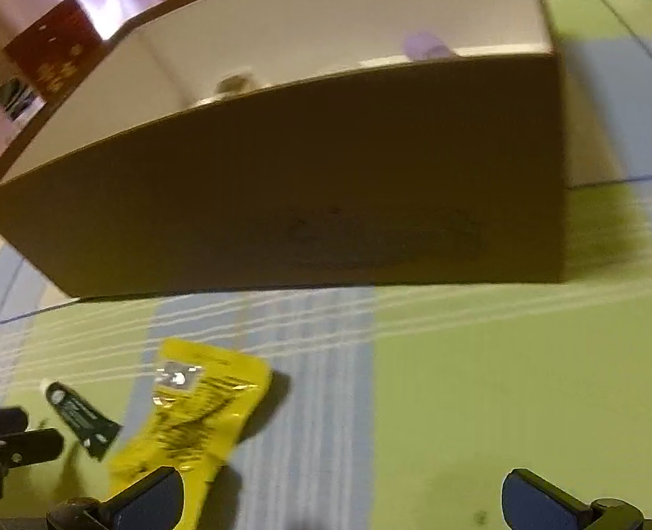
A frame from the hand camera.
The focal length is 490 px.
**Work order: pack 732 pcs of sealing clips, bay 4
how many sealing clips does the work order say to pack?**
The work order says to pack 732 pcs.

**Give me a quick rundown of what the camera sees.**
An open brown box with a pale interior sits on a green, blue and white patterned surface. In front of it are a crumpled yellow packet and a small dark tube with a white tip. Dark gripper parts show along the bottom edge.

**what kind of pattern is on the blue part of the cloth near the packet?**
It has thin white stripes running across it.

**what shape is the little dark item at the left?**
It's a small tube, flat at one end with a narrow tip at the other.

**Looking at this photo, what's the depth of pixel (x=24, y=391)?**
About 30.9 centimeters.

